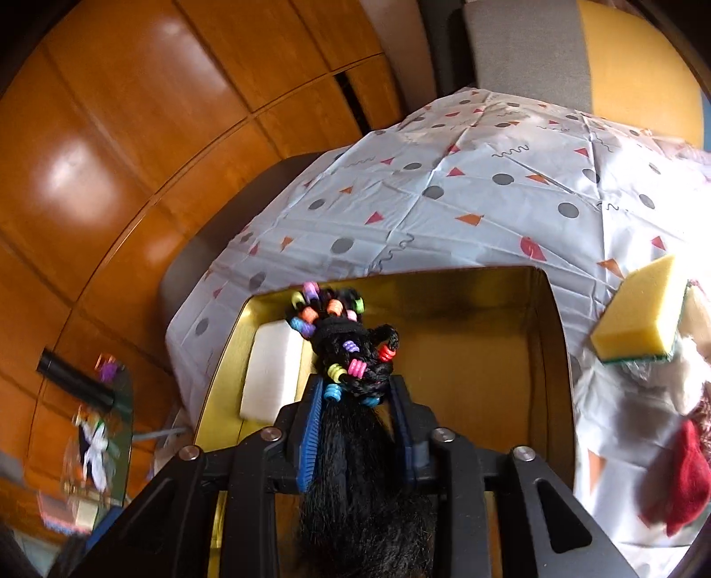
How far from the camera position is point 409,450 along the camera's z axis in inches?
2.81

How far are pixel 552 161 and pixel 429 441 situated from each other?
0.414 metres

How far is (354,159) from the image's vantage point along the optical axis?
48.0cm

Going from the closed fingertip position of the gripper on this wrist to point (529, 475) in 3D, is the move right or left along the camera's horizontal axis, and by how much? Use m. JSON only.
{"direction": "right", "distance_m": 0.046}

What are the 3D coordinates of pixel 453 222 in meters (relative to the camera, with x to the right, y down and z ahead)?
(0.112, -0.098, 0.281)

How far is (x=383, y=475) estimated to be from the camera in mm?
80

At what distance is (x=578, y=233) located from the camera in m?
0.206

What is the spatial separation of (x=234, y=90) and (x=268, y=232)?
1.879 feet

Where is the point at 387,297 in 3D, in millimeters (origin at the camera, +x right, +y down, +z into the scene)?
(29, -12, 231)

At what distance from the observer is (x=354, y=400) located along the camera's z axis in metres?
0.110

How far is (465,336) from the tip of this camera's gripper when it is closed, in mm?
120

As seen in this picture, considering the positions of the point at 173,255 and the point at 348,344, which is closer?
the point at 348,344

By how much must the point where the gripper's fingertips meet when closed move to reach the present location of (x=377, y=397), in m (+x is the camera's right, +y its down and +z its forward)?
(0.009, 0.000, -0.019)

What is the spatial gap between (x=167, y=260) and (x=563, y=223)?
2.848ft

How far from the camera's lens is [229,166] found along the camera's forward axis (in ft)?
2.199

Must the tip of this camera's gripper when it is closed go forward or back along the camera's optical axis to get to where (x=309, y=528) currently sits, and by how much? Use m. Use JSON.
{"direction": "back", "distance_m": 0.060}

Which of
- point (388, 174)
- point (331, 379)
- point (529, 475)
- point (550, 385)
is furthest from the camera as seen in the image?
point (388, 174)

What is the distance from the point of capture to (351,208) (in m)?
0.376

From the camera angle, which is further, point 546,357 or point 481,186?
point 481,186

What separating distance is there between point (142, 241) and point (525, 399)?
846mm

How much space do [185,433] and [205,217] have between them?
635 mm

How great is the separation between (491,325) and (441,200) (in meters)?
0.184

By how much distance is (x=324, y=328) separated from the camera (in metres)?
0.131

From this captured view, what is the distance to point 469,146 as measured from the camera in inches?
13.77

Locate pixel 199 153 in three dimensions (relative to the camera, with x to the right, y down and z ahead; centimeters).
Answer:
(-43.2, -44.3, 58.6)

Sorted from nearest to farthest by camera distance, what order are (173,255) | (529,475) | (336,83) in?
(529,475), (173,255), (336,83)

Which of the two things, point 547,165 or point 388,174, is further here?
point 388,174
